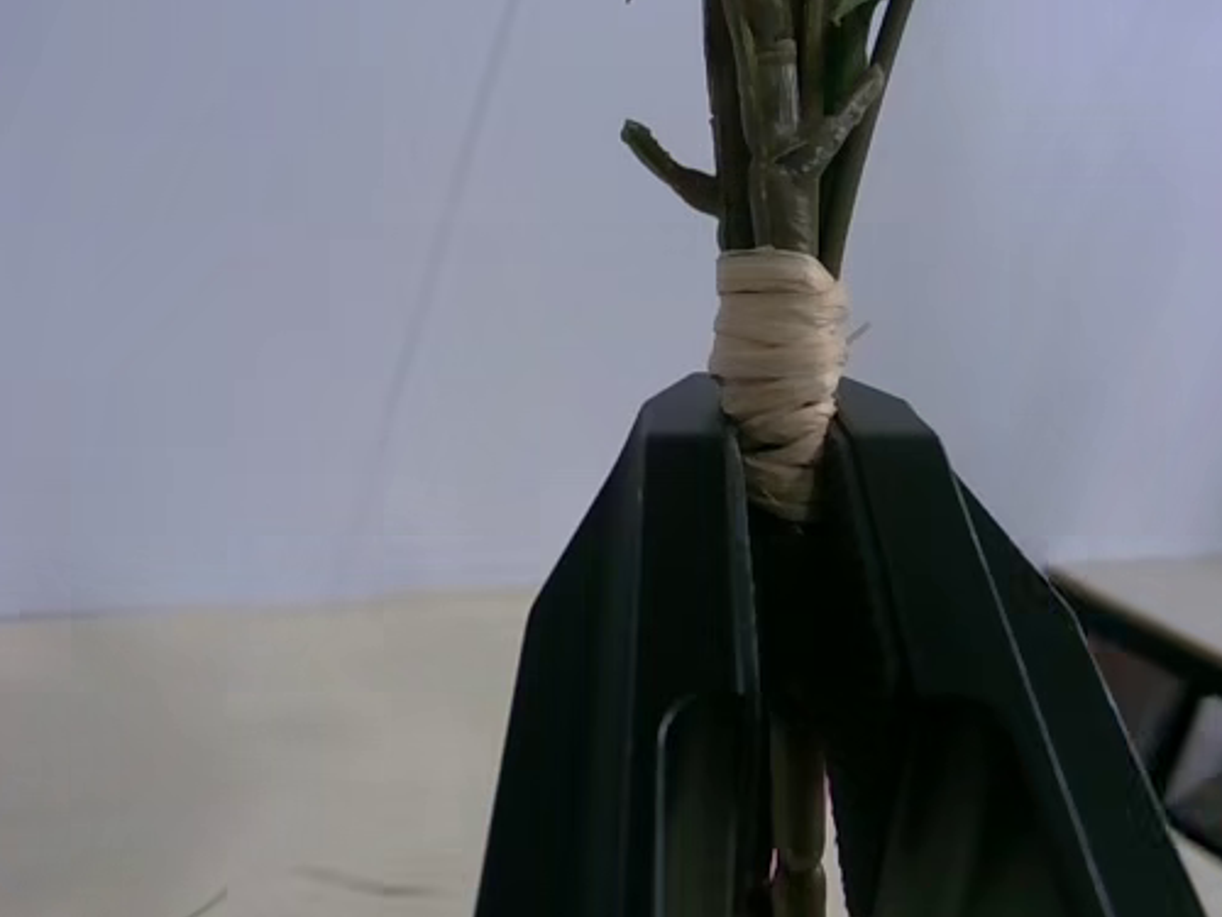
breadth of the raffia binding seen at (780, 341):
0.010 m.
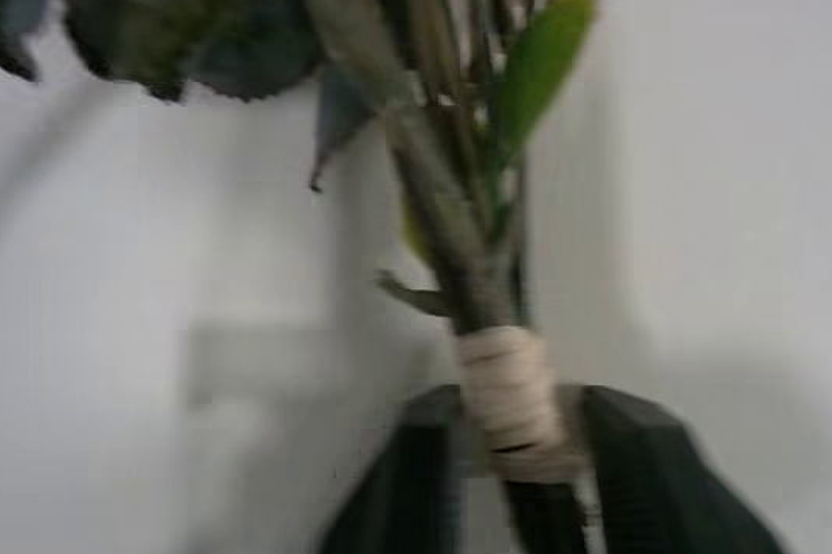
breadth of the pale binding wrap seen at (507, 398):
0.014 m.
